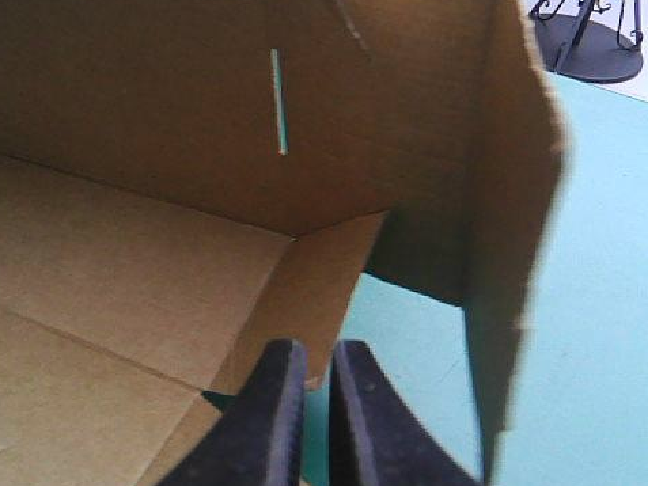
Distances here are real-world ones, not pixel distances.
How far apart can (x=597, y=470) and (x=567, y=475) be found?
0.018 metres

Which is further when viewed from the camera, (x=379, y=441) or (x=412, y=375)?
(x=412, y=375)

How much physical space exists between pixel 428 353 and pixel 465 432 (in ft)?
0.175

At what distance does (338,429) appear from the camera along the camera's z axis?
101 mm

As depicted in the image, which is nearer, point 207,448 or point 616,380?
point 207,448

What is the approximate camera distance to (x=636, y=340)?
0.444 metres

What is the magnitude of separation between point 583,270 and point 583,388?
0.340ft

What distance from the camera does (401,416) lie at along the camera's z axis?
93 millimetres

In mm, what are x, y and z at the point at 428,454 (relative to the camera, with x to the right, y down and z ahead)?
(13, 26, 84)

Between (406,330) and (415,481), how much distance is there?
353 millimetres

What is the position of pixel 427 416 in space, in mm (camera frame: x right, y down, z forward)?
(58, 97, 385)

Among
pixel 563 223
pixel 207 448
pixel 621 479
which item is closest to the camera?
pixel 207 448

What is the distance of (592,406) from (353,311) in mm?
150

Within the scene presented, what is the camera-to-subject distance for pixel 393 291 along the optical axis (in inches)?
17.73

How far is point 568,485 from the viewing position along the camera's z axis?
0.366m

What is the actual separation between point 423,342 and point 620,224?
0.694 feet

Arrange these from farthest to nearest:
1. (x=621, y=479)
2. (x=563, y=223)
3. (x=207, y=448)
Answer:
(x=563, y=223) → (x=621, y=479) → (x=207, y=448)

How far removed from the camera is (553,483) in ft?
1.199

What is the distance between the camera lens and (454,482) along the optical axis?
3.07 inches

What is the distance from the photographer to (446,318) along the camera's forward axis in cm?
43.8

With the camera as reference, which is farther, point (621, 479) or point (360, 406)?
point (621, 479)

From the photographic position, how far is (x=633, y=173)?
0.578 meters

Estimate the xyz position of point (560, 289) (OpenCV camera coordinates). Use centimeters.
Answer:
(16.2, 3.2, 46.9)
